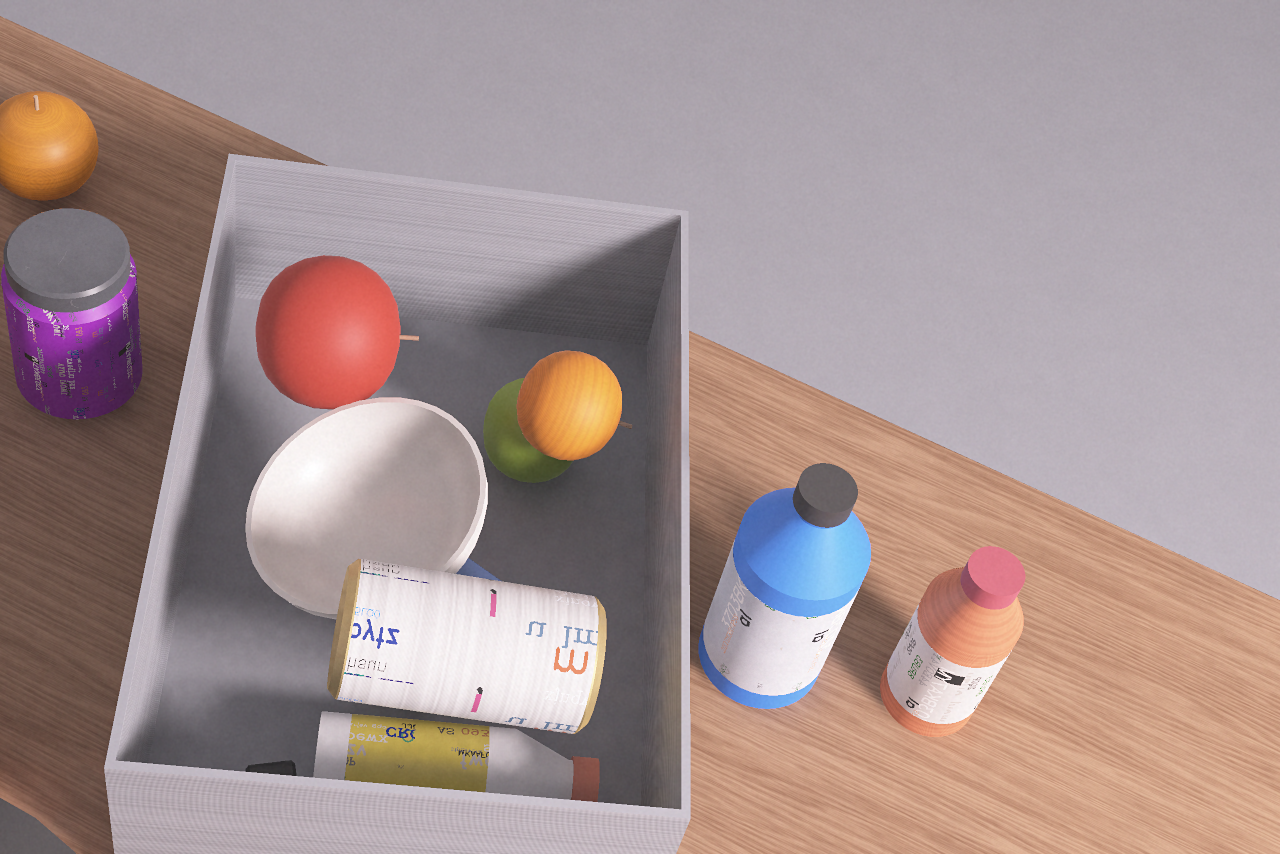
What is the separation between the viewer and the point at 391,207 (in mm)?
1096

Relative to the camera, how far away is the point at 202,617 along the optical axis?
1024 millimetres

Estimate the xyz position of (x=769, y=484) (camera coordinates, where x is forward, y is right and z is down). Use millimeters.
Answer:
(1144, 77, 34)

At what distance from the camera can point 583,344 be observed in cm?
118.2

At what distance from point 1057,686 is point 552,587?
0.292m

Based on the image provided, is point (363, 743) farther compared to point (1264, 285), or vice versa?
point (1264, 285)

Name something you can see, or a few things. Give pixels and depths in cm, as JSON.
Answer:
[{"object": "jar", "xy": [72, 313], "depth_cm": 101.9}, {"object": "can", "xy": [467, 647], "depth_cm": 87.5}]

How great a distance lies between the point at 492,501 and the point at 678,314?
15.3cm

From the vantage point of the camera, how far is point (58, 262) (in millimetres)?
1018

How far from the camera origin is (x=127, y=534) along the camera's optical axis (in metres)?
1.051

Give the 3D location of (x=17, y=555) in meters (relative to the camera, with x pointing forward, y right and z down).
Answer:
(1.032, -0.334, 0.069)

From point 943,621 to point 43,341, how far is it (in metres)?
0.500

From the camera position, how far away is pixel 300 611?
1.036 meters

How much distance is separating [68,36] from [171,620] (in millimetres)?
1676

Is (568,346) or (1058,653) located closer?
(1058,653)

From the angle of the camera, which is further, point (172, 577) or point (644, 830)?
point (172, 577)

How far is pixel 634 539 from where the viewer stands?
3.610 ft

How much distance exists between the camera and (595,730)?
1022 millimetres
